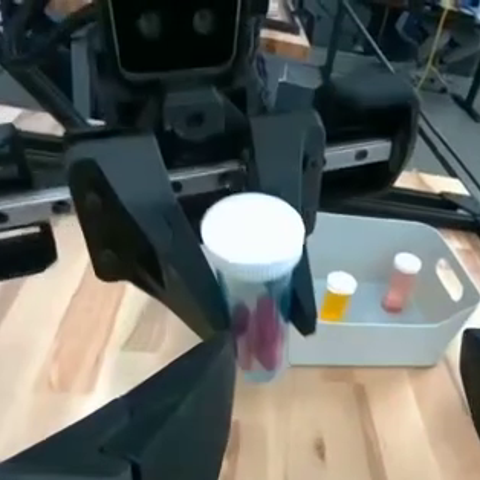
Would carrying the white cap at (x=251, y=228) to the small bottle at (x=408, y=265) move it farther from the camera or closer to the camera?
farther
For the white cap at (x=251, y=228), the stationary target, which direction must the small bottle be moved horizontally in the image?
left
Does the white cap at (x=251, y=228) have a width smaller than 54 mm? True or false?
true
